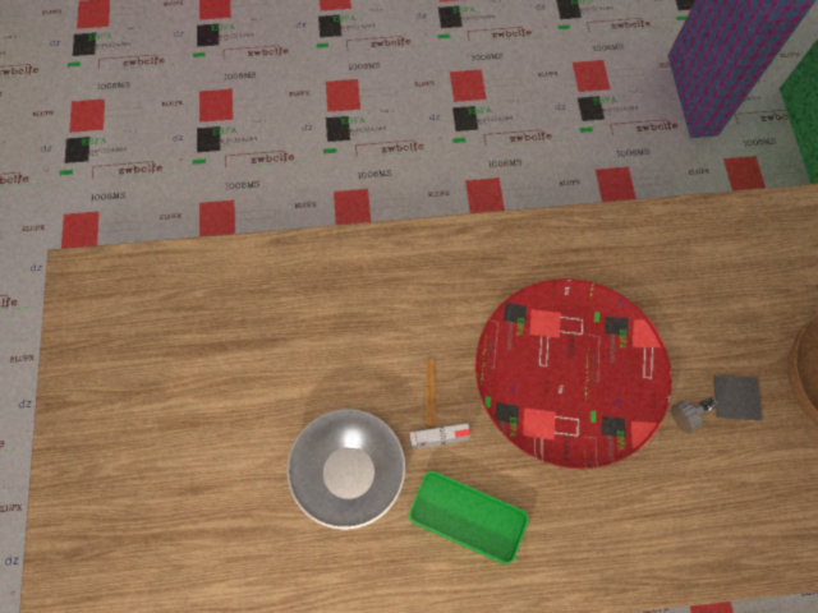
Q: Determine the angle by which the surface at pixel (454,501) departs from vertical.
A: About 90 degrees.
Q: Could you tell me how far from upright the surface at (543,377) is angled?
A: About 90 degrees.
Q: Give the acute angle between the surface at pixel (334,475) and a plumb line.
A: About 90 degrees.
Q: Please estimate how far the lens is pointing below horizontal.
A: About 70 degrees.
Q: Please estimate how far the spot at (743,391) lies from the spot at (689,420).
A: About 10 cm.
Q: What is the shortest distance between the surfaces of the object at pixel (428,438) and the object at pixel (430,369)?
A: About 1 cm.
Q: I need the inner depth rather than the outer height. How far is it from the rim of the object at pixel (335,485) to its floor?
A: About 4 cm.
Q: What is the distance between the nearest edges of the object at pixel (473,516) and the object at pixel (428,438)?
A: About 3 cm.
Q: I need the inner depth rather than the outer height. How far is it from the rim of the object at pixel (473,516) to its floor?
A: About 2 cm.
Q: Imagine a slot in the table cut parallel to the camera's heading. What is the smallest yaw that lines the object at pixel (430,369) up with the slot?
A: About 1 degree.
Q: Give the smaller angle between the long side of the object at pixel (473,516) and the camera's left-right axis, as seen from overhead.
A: About 23 degrees.
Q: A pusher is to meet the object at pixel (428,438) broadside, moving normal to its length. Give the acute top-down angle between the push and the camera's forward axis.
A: About 9 degrees.
